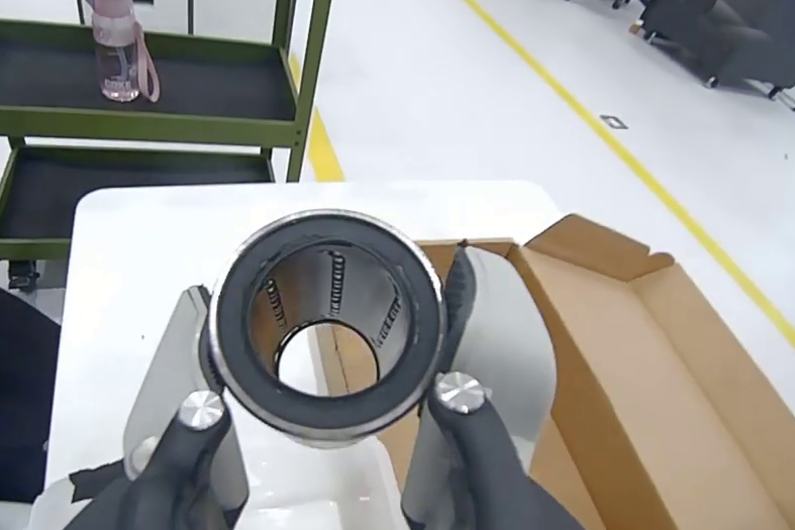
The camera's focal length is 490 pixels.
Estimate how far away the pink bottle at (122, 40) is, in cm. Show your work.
True size ~ 9.0 cm
Edge pixels: (95, 46), (143, 36)
Apparent size = sqrt((143 - 95)**2 + (46 - 36)**2) = 49 px
Distance from the camera = focal length * true size / apparent size = 490 * 9.0 / 49 = 90.0 cm
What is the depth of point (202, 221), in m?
0.528
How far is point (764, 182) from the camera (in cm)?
225.1
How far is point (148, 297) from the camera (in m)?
0.456
